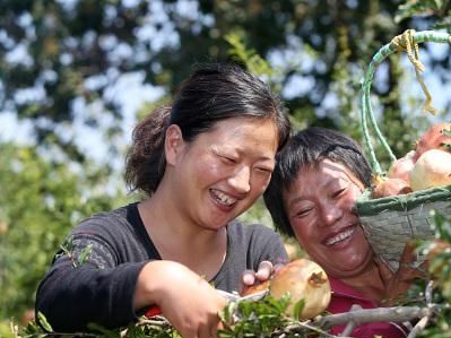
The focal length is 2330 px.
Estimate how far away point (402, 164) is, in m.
2.845
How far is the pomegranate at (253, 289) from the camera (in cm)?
262.2
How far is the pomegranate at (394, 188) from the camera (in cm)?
278.0
